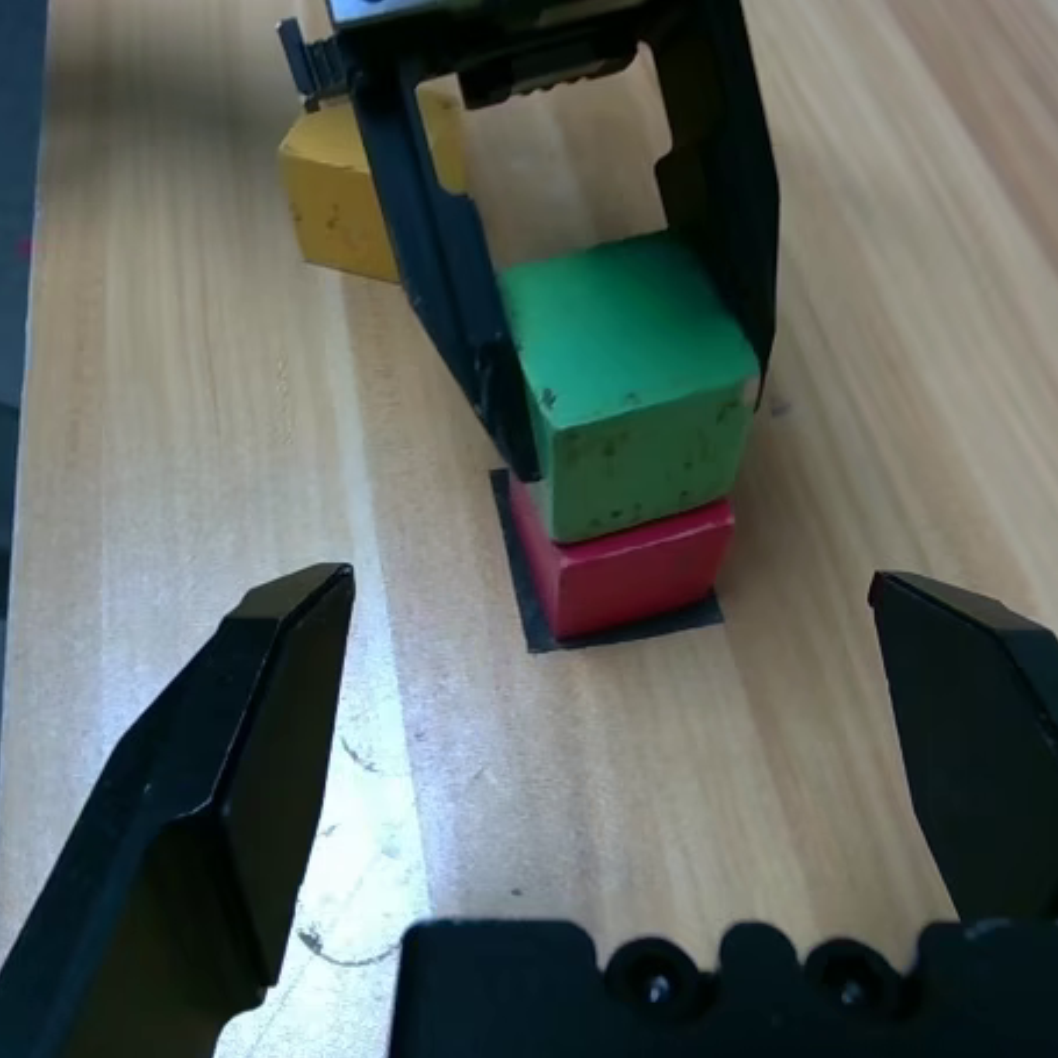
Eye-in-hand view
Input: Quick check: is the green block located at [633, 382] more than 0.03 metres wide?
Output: yes
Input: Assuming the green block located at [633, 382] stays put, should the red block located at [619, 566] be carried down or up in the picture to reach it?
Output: up
